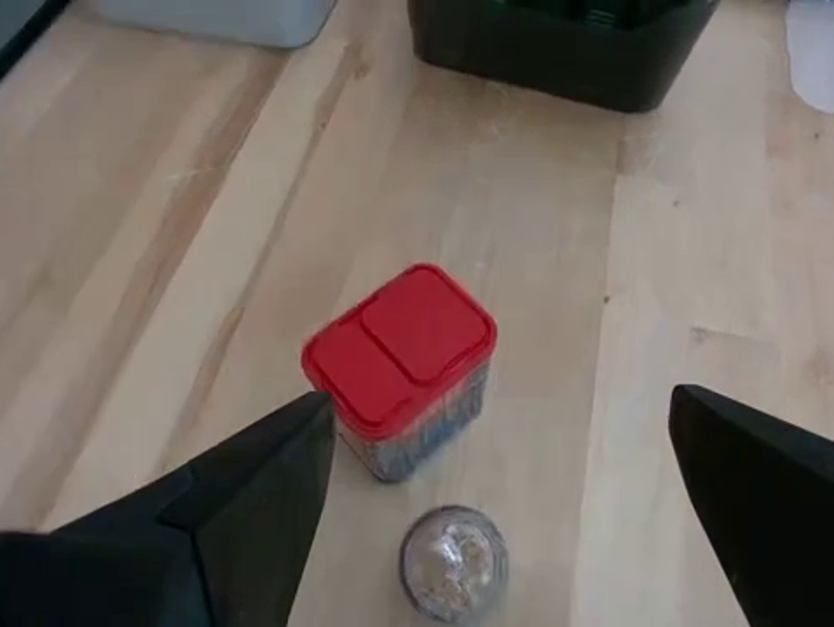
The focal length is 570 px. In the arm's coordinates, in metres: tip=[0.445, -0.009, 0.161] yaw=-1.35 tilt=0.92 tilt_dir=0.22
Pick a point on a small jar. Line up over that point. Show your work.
Small jar: at (454, 563)
Spot straight below the gripper: (473, 527)
Error right in the image ≈ -0.007 m
Error up in the image ≈ -0.012 m
Image right, in the arm's axes = (cos(yaw), sin(yaw)) = (cos(-1.35), sin(-1.35)) = (0.219, -0.976)
Image up, in the arm's axes = (-sin(yaw), cos(yaw)) = (0.976, 0.219)
Move = error right * image right + error up * image up = -0.007 * (0.219, -0.976) + (-0.012) * (0.976, 0.219) = (-0.013, 0.004) m
New position = tip + move = (0.445, -0.009) + (-0.013, 0.004) = (0.432, -0.005) m
Distance to move = sqrt((-0.013)^2 + 0.004^2) = 0.014 m
Lined up before the move (within 0.02 m)? 0.014 < 0.02, so yes
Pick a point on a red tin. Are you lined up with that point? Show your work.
Red tin: at (400, 369)
Spot straight below the gripper: (473, 527)
Error right in the image ≈ -0.025 m
Error up in the image ≈ 0.048 m
Image right, in the arm's axes = (cos(yaw), sin(yaw)) = (cos(-1.35), sin(-1.35)) = (0.219, -0.976)
Image up, in the arm's axes = (-sin(yaw), cos(yaw)) = (0.976, 0.219)
Move = error right * image right + error up * image up = -0.025 * (0.219, -0.976) + 0.048 * (0.976, 0.219) = (0.041, 0.035) m
New position = tip + move = (0.445, -0.009) + (0.041, 0.035) = (0.486, 0.026) m
Distance to move = sqrt(0.041^2 + 0.035^2) = 0.054 m
Lined up (within 0.02 m)? 0.054 >= 0.02, so no
